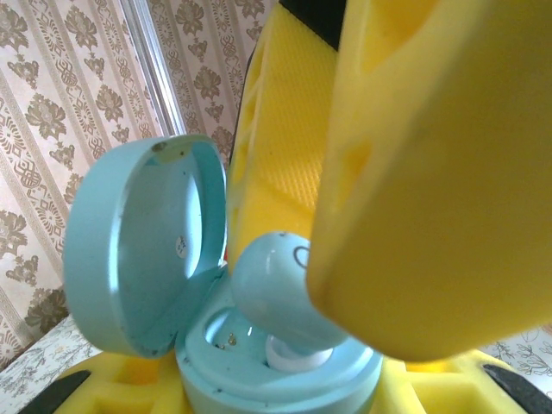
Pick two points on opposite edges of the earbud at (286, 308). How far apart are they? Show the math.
Real size ≈ 2.2 cm
Edge pixels: (257, 238), (311, 367)
Size in the image = sqrt((311 - 257)^2 + (367 - 238)^2) = 140 px
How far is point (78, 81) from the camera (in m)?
0.597
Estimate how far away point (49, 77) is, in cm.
54.8
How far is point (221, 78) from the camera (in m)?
0.741
